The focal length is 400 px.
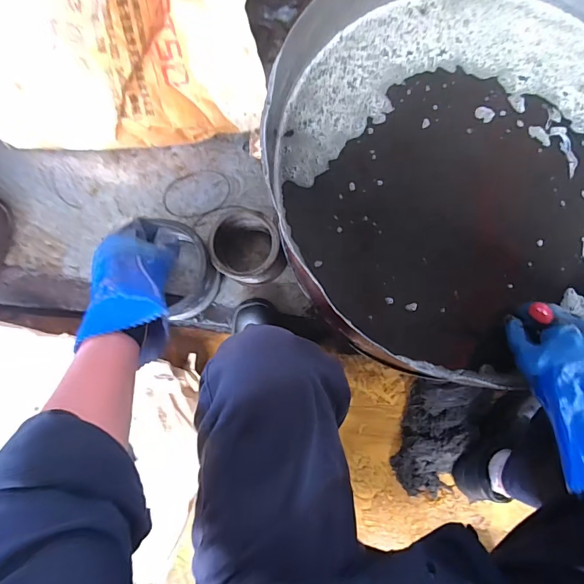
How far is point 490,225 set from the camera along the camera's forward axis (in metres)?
0.520

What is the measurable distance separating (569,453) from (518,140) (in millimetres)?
406

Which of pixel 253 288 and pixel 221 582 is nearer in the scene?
pixel 221 582

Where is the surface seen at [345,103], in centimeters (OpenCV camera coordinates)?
(7.7, -25.3, 55.1)

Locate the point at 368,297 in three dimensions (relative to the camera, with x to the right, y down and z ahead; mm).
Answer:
(104, 8, 517)

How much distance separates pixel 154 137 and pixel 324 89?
1.254 feet

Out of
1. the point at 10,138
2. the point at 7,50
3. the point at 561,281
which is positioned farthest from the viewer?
the point at 10,138

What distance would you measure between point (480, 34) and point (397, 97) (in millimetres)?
150

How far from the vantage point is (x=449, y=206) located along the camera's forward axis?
527mm

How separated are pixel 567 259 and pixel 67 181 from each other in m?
0.867

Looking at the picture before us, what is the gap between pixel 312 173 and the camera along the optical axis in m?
0.538

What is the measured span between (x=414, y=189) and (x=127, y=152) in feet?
1.946

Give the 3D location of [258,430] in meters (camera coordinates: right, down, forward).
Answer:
(-0.025, 0.115, 0.334)

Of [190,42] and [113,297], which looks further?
[190,42]

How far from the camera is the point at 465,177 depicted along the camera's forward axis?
532 mm

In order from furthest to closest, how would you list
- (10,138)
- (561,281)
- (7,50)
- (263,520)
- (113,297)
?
(10,138) > (7,50) > (561,281) > (113,297) > (263,520)

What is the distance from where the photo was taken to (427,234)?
0.521 metres

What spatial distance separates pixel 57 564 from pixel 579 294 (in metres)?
0.586

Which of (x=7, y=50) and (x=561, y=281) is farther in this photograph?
(x=7, y=50)

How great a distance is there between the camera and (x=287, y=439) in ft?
1.097

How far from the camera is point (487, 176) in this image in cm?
53.0

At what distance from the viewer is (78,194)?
826mm

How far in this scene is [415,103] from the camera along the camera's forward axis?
544mm
